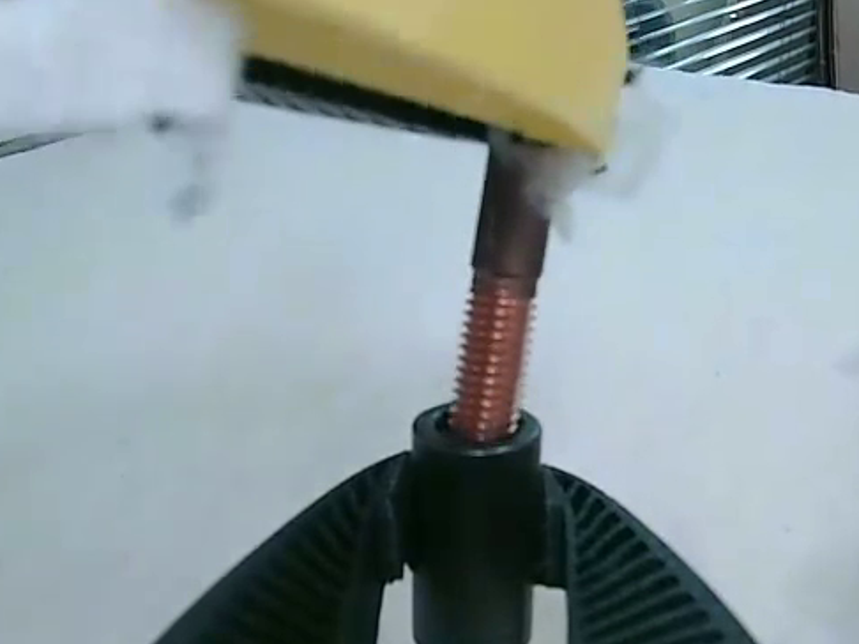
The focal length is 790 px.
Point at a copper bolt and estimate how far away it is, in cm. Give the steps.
Position in the image: (509, 248)
Endpoints: (481, 443), (521, 172)
Apparent span = √((521 - 481)² + (443 - 172)²) = 274 px
Physical span ≈ 3.8 cm
Depth = focal length · physical span / apparent span = 790 · 3.8 / 274 = 11.0 cm
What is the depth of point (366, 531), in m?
0.109
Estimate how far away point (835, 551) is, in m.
0.178
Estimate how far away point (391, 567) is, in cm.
11.3
